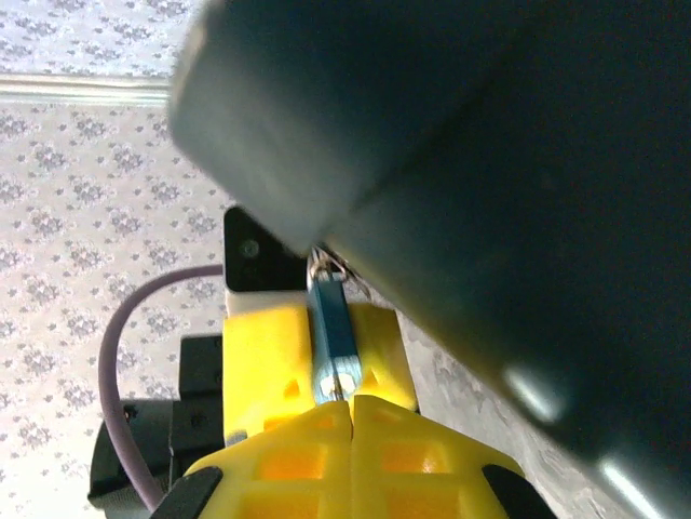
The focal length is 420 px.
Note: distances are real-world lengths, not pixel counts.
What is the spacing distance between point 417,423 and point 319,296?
0.129 ft

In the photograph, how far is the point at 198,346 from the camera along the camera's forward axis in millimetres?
173

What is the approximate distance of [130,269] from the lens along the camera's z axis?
72.5 cm

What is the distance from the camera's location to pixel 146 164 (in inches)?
29.55

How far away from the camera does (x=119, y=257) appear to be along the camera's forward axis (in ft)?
2.380

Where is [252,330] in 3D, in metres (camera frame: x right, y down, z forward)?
(-0.026, 0.019, 0.116)

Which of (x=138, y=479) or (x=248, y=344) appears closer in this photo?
(x=248, y=344)

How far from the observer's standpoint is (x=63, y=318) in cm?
70.2

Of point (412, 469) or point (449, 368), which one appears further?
point (449, 368)

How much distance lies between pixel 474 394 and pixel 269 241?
0.650ft

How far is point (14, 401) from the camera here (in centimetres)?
67.7

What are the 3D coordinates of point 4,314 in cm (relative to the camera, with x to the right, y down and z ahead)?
(-56.8, 9.0, 69.3)

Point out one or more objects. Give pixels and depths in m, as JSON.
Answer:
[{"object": "padlock", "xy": [329, 321], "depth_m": 0.100}]

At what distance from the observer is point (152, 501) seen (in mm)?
194

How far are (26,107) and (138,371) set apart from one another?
50.6 centimetres

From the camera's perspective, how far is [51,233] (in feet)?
2.354

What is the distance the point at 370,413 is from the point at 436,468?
0.053ft

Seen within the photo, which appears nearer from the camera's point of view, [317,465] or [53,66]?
[317,465]
